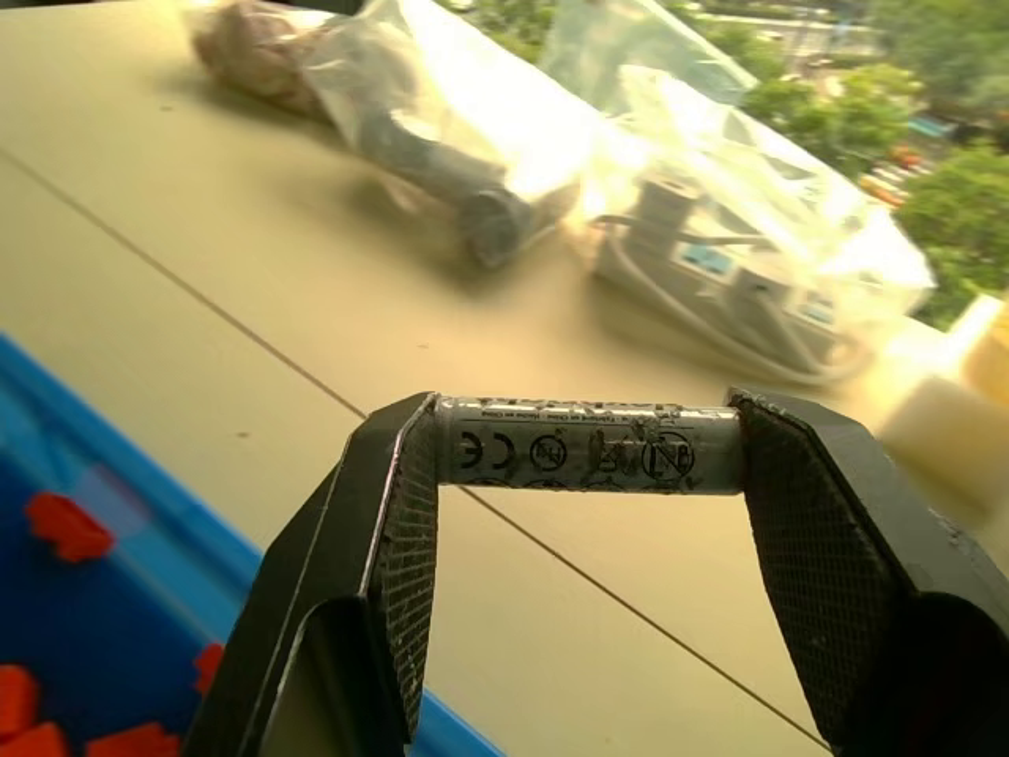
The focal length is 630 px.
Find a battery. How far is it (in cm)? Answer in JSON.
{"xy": [558, 445], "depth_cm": 9.4}
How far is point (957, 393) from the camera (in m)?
0.357
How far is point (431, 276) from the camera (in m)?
0.411
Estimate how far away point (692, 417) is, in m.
0.093
